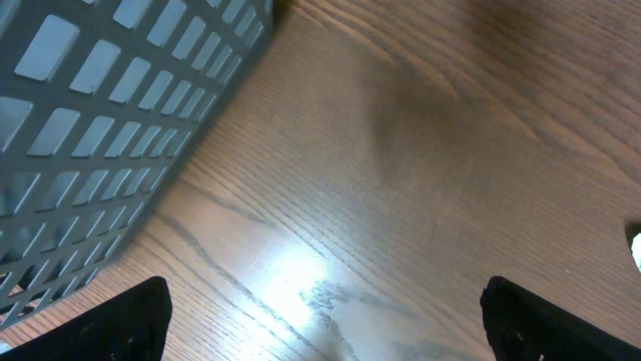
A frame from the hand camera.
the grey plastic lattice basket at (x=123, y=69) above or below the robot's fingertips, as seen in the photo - above
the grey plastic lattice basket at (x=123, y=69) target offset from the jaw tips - 99 millimetres left, 51 millimetres up, 98 millimetres forward
